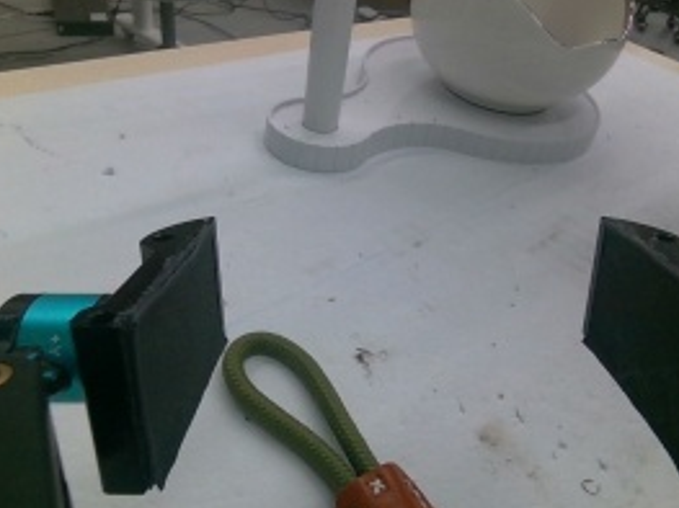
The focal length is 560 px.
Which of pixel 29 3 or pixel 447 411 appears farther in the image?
pixel 29 3

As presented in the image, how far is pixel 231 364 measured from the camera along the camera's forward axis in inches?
7.26

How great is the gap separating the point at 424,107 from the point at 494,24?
64 mm

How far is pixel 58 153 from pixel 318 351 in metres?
0.169

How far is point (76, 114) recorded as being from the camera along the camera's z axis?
0.302 meters

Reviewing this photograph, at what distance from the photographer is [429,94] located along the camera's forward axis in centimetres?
36.1

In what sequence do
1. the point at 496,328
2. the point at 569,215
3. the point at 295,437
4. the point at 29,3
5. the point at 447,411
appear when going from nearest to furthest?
the point at 295,437
the point at 447,411
the point at 496,328
the point at 569,215
the point at 29,3

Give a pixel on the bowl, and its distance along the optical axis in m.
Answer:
[525,24], 0.293 m

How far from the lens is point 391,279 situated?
0.781 ft

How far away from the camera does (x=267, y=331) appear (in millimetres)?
199

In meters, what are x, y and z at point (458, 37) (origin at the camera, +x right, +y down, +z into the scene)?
(0.069, -0.125, 0.319)

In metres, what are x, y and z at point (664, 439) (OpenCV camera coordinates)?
(0.050, 0.029, 0.084)

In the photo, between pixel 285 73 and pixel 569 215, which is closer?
pixel 569 215

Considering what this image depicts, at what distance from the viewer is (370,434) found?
0.588ft

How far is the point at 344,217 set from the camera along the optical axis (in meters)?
0.267

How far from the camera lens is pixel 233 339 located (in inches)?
7.89

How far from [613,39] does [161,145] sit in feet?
0.848

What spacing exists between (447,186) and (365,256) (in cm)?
8.3
